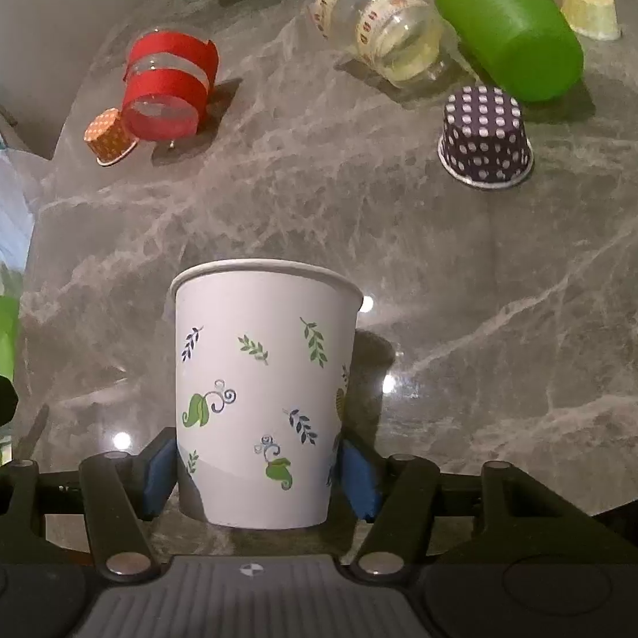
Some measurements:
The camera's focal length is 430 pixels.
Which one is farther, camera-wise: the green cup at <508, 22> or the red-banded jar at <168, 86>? The red-banded jar
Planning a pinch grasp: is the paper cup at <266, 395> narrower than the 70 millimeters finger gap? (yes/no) Yes
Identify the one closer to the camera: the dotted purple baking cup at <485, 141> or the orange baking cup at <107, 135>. The dotted purple baking cup
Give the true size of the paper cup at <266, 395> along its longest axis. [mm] 75 millimeters
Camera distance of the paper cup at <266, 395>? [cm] 11.5 centimeters
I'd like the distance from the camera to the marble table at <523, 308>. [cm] 15.1 centimeters
